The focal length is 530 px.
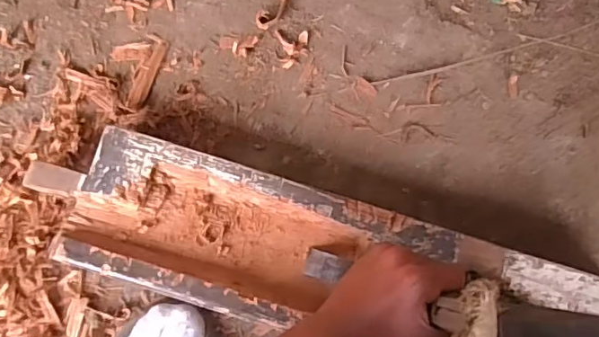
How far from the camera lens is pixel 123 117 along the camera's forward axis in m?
0.555

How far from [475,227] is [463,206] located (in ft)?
0.088

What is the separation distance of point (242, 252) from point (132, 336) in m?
0.134

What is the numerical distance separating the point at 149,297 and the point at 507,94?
43.9 cm

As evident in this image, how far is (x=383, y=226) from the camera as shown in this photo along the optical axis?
0.506 meters

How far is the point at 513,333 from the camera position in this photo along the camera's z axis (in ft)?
1.235

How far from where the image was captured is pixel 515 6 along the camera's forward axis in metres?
0.589

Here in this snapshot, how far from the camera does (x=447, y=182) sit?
0.568m

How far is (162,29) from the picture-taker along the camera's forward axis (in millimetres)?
571

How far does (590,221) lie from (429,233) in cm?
19.8

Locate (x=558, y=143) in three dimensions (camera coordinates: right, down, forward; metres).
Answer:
(0.285, -0.028, 0.567)

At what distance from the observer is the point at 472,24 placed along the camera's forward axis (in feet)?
1.911

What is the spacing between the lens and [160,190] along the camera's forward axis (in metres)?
0.520

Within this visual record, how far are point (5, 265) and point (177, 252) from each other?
0.566 feet

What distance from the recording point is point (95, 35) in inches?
22.31

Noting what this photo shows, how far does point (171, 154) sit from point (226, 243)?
0.103 meters

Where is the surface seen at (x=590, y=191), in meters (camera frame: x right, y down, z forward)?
(0.317, 0.025, 0.562)

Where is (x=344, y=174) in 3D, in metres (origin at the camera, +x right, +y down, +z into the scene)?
(0.050, 0.006, 0.569)
